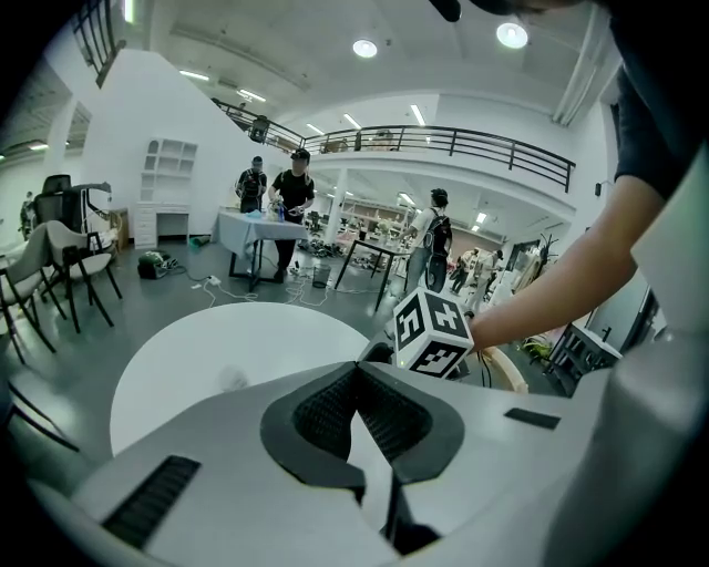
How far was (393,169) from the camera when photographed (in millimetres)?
3730

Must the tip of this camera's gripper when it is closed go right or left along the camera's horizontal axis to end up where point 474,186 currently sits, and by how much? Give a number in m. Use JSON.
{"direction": "right", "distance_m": 2.609}

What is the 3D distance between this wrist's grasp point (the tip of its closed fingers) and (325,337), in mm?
329

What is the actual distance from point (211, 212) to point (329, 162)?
12.199ft

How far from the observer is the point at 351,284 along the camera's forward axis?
2804 millimetres

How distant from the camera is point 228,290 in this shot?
1.595 meters

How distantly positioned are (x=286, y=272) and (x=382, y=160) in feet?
12.239

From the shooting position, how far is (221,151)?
251.3cm

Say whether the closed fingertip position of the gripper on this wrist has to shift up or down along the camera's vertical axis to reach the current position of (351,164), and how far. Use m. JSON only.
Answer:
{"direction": "up", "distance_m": 3.401}

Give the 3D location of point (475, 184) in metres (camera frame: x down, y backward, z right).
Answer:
(-2.035, -2.835, 2.556)

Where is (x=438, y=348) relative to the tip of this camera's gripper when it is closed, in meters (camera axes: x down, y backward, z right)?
(0.012, -0.036, 0.072)

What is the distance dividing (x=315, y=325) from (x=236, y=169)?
181.00 inches

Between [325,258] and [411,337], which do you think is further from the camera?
[325,258]

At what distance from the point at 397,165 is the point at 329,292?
361.6cm

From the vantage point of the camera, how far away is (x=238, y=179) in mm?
2988

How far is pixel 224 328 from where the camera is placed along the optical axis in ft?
1.048

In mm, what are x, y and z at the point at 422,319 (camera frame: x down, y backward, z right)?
(40, -160, 68)

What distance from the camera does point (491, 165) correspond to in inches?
97.50

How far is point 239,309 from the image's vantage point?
1.254ft

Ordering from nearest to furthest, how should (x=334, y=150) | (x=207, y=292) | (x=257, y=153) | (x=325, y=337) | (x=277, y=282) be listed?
1. (x=325, y=337)
2. (x=207, y=292)
3. (x=277, y=282)
4. (x=257, y=153)
5. (x=334, y=150)

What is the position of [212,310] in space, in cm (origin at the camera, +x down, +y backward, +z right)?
(7.5, -33.6, -35.0)

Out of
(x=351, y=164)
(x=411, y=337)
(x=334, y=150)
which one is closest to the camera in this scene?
(x=411, y=337)

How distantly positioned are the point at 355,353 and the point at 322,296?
177.4 centimetres

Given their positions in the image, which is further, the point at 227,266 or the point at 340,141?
the point at 340,141

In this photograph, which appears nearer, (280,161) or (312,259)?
(312,259)

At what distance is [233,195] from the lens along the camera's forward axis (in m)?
3.239

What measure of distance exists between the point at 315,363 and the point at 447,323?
0.300 metres
